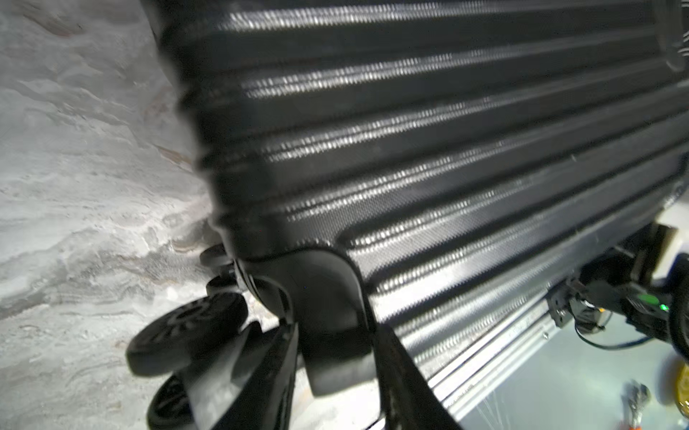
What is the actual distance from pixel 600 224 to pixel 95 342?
0.440 meters

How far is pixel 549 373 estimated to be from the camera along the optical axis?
46.3cm

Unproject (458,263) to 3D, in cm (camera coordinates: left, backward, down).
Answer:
(-5.3, -10.9, 2.3)

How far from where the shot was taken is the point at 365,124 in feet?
0.288

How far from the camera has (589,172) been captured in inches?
5.28

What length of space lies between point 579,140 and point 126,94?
37.2 centimetres

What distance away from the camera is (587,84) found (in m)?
0.126

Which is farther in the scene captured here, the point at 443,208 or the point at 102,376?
the point at 102,376

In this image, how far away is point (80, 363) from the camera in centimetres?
24.5

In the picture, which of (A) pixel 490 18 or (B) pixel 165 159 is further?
(B) pixel 165 159

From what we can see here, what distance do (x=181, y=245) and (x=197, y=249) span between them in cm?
1.6

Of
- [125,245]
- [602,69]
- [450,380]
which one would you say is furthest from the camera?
[450,380]

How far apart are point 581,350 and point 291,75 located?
0.715 meters

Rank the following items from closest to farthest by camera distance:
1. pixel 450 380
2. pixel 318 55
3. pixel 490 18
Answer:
pixel 318 55 < pixel 490 18 < pixel 450 380

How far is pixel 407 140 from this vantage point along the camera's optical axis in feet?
0.309

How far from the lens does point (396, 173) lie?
9.4 cm

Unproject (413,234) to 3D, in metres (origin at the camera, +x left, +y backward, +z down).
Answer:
(-0.030, -0.099, 0.010)

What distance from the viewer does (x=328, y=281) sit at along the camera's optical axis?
88mm

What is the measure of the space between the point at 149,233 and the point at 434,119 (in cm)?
29.7

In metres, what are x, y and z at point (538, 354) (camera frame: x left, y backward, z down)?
(-0.372, -0.454, 0.258)

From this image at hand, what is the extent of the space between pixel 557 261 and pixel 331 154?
145 millimetres

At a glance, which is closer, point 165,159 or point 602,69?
point 602,69

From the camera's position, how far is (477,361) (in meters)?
0.413
